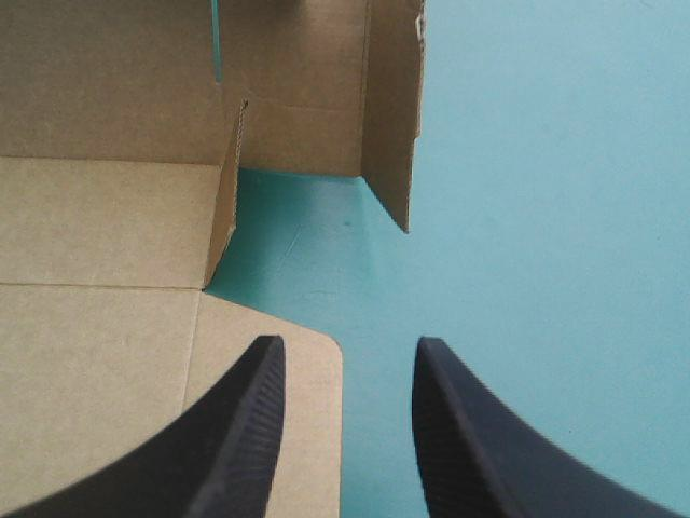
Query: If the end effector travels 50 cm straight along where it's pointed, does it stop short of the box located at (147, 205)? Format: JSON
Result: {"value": false}
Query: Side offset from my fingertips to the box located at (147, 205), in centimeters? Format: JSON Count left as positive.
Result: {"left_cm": 14.5}
